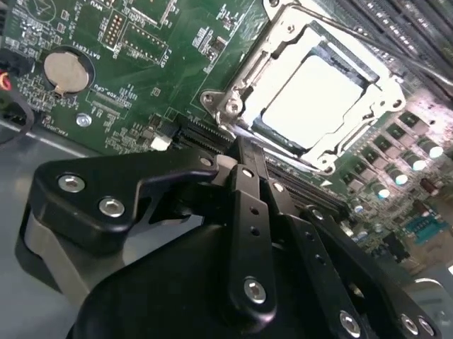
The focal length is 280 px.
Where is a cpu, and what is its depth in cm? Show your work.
Location: (315, 95)
Edges: (288, 138), (337, 70)
Apparent size = √((337 − 288)² + (138 − 70)²) = 84 px
Actual size ≈ 4.4 cm
Distance from the camera = focal length × actual size ÷ apparent size = 280 × 4.4 ÷ 84 = 14.7 cm
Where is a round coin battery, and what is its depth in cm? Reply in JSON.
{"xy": [67, 70], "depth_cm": 13.4}
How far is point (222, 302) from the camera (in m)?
0.06
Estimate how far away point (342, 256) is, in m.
0.10
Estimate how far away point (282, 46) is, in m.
0.14
